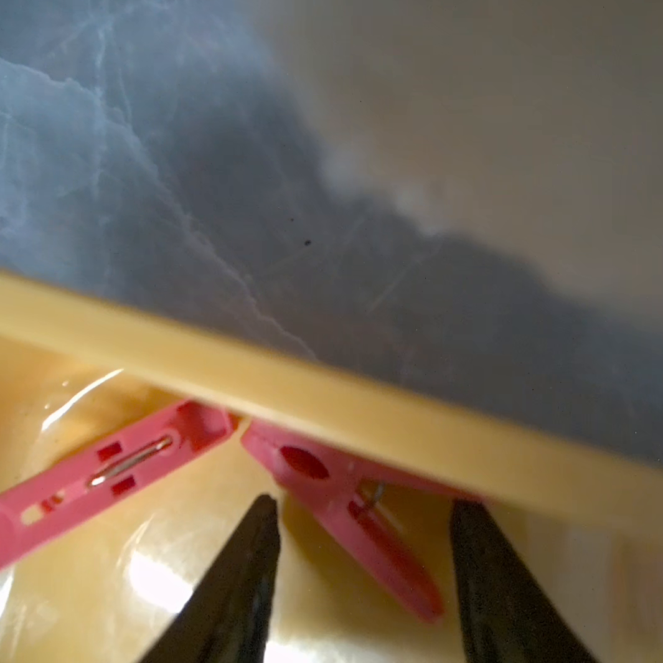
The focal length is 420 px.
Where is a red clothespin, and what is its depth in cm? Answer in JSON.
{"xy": [144, 451], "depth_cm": 9.2}
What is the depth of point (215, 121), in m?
0.113
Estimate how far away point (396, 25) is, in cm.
11.0
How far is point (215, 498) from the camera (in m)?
0.104
